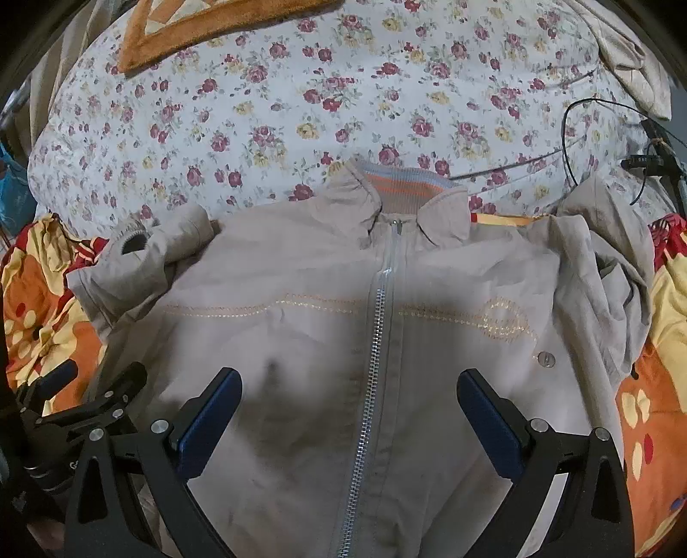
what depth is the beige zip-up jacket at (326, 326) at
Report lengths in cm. about 15.9 cm
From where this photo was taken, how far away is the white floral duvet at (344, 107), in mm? about 261 mm
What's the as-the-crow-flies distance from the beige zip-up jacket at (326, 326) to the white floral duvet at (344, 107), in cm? about 26.2 cm
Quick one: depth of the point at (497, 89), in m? about 0.246 m
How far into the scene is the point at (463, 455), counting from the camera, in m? about 0.112 m
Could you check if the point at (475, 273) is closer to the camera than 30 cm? yes
